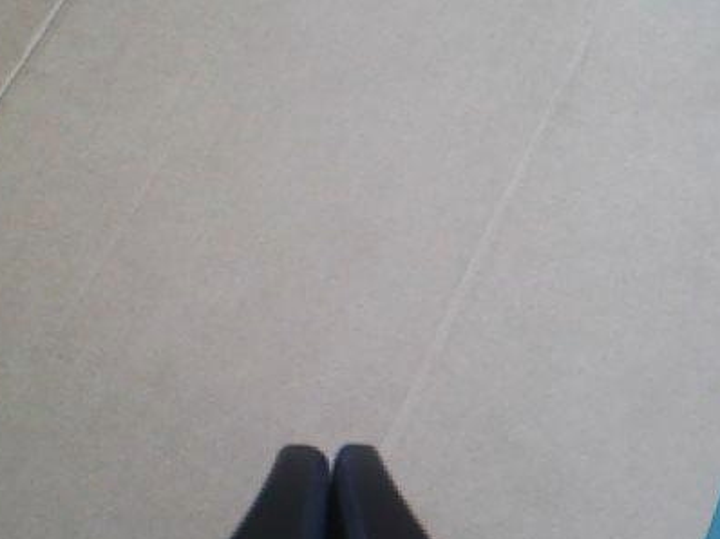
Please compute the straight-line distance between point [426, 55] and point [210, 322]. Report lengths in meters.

It comes to 0.127 m.

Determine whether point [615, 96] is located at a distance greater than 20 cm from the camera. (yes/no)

yes

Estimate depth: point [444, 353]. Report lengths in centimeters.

Close to 30.3 cm.

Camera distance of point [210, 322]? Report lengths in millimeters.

Close to 306 mm.

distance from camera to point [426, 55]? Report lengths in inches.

It's 13.1 in away.

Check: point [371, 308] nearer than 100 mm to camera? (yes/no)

no

